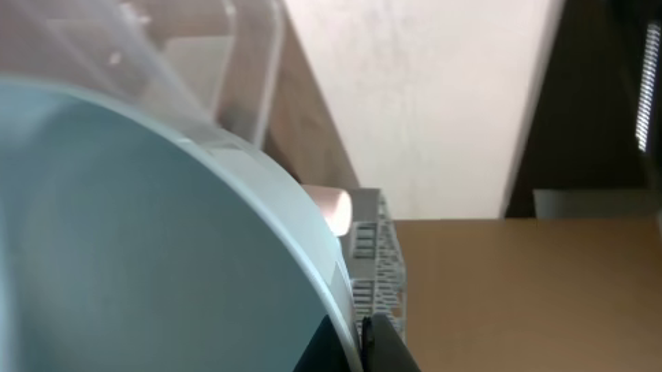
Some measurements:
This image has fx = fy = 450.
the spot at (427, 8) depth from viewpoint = 0.585 meters
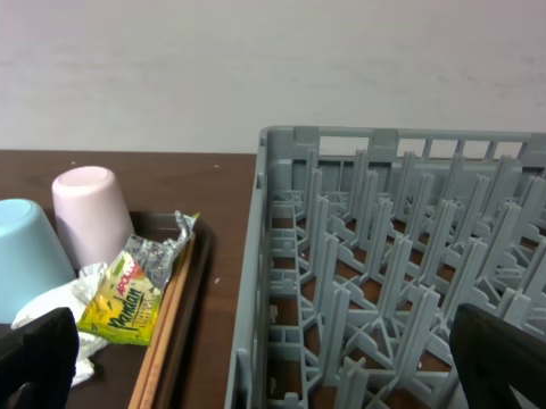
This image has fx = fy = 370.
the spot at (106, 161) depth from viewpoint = 0.578 meters
